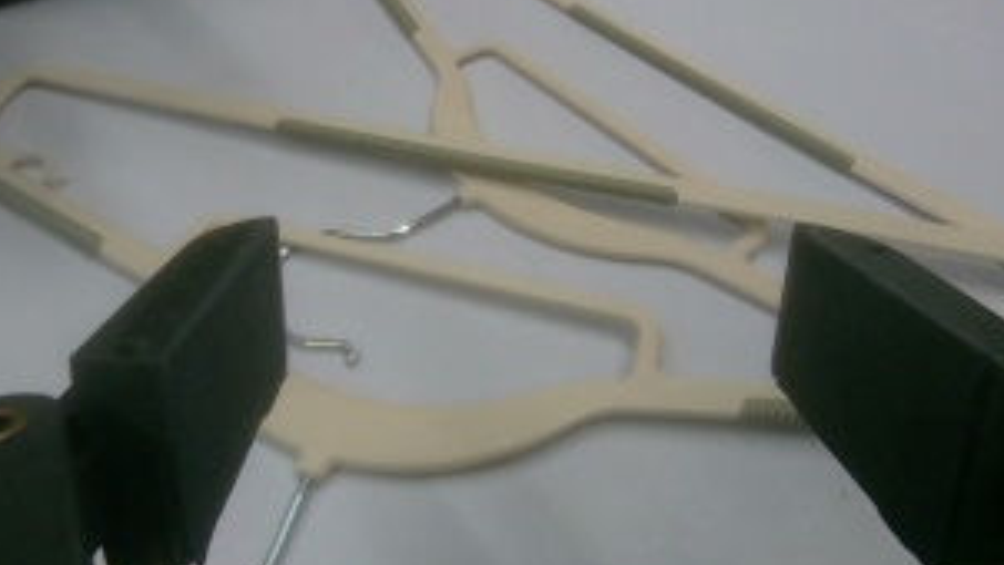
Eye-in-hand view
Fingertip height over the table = 9 centimeters
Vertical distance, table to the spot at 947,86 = 0 centimeters
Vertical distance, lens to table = 18 centimeters
